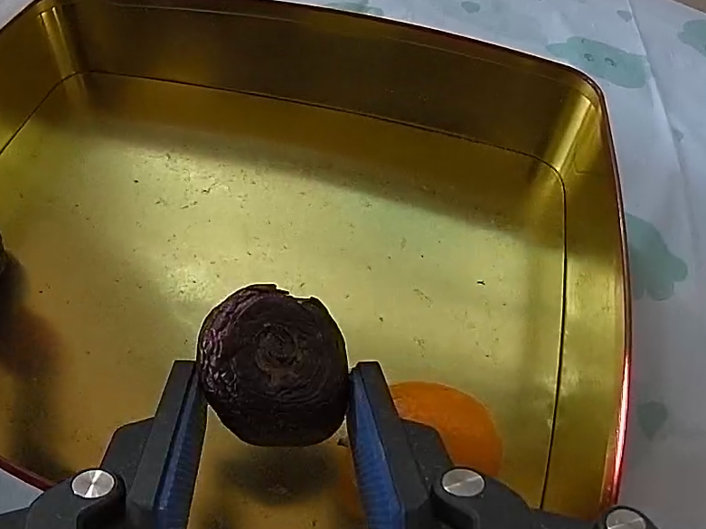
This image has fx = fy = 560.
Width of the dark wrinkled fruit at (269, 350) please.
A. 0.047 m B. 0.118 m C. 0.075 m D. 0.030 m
D.
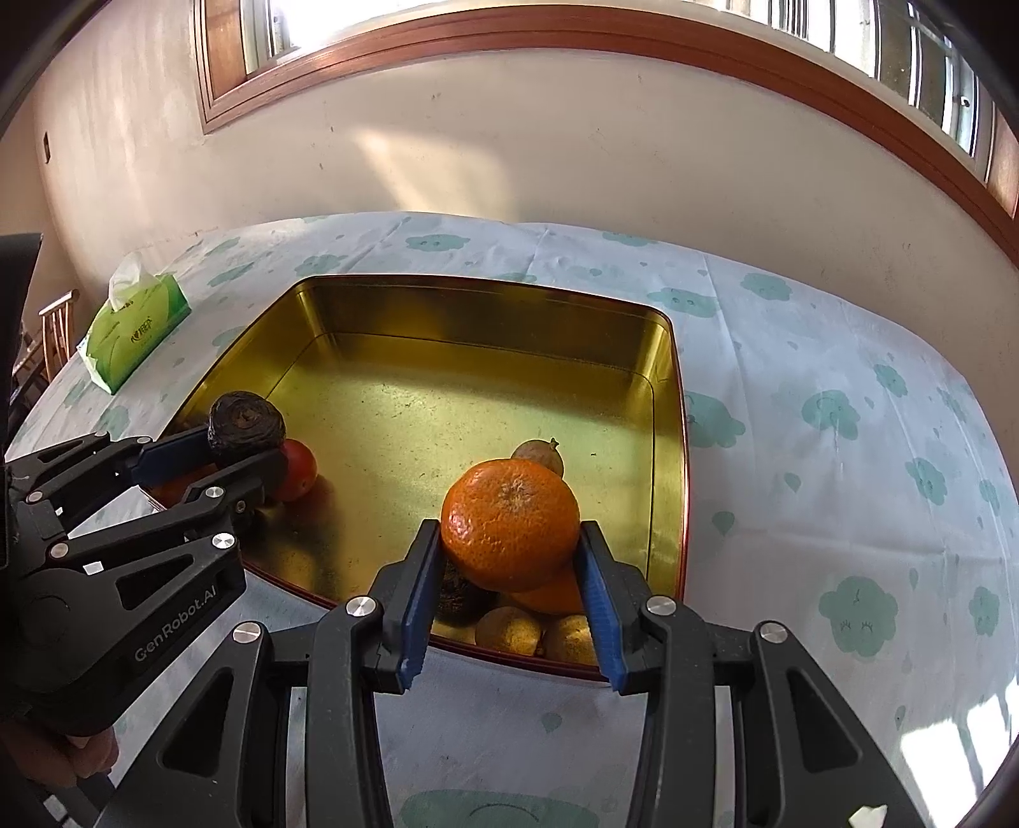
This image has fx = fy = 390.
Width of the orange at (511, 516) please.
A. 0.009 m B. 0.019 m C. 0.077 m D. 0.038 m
D.
